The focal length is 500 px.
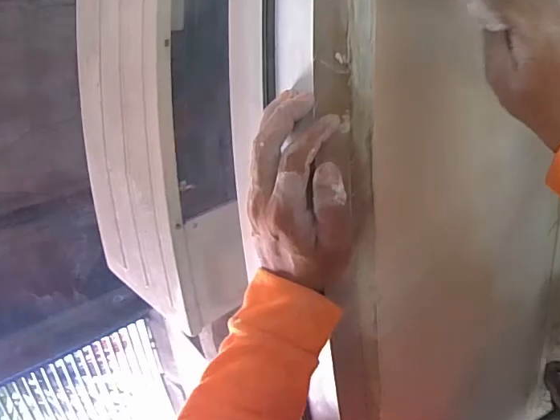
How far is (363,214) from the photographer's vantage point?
1.381 ft

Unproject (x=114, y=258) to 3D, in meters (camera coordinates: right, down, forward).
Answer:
(-0.349, 0.110, 0.987)

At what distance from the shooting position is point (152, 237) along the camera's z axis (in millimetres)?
817

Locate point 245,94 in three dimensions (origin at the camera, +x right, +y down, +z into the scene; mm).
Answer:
(-31, -94, 412)

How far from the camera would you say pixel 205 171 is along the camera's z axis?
0.80m

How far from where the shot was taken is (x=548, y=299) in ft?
3.52

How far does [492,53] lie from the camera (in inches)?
12.92

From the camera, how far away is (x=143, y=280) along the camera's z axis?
91.3 cm

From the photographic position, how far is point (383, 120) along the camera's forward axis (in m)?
0.39

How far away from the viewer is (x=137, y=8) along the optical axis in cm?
66.4

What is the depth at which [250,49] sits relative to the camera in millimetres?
391
